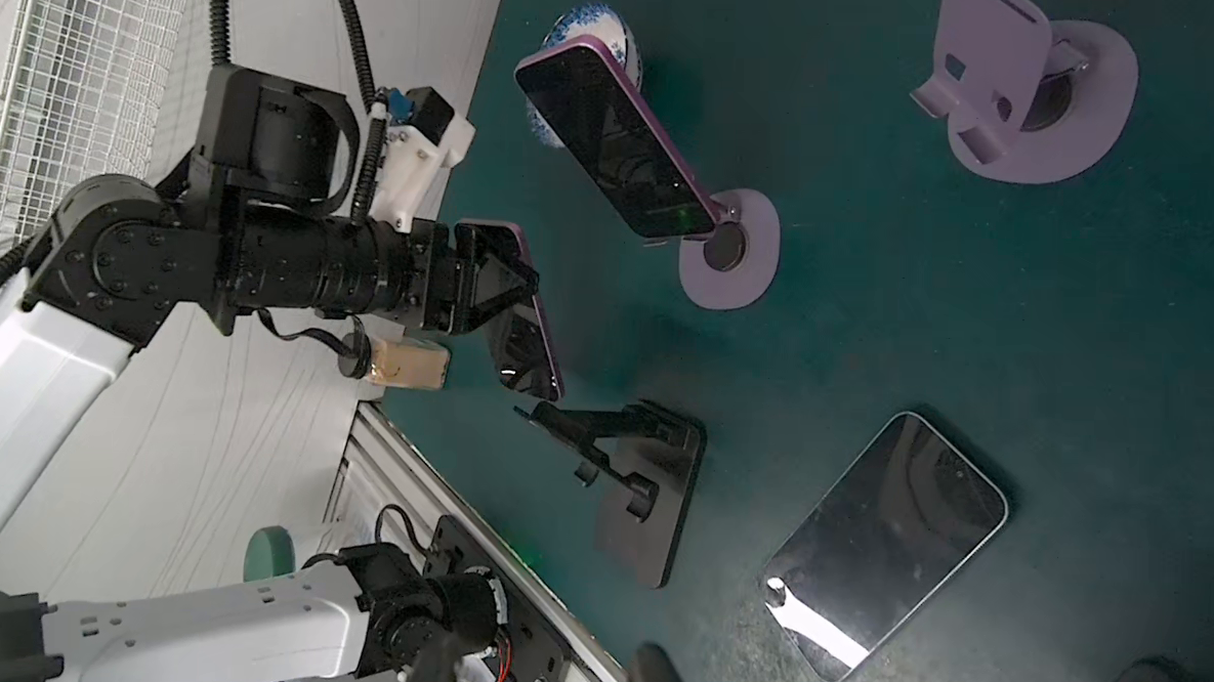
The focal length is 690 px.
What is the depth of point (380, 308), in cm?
42.1
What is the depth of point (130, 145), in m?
0.603
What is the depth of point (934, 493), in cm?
37.9
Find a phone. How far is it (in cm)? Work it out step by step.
Pixel: (912, 510)
Edge pixels: (790, 636), (962, 455)
Apparent size = √((962 - 790)² + (636 - 455)²) = 250 px
True size ≈ 14.4 cm
Depth = focal length × true size / apparent size = 690 × 14.4 / 250 = 39.7 cm
